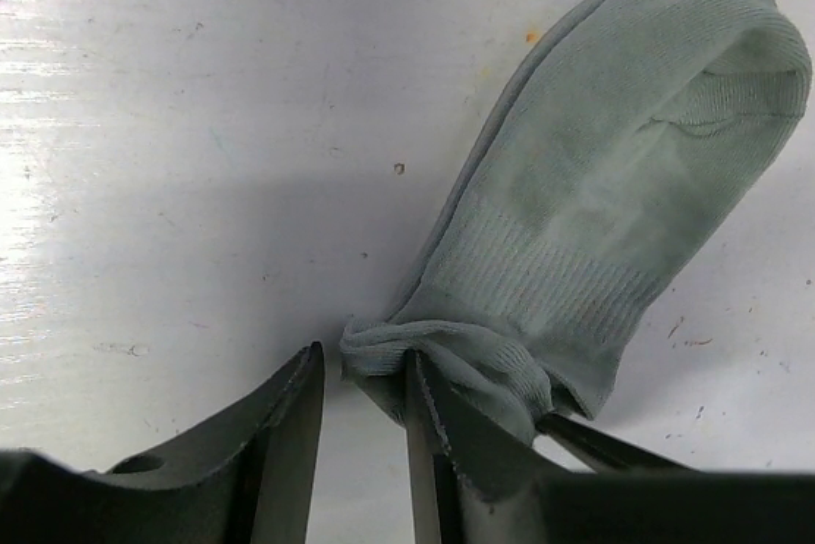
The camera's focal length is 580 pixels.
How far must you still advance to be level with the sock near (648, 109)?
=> 4.2 centimetres
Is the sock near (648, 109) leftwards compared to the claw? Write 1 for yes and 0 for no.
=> 0
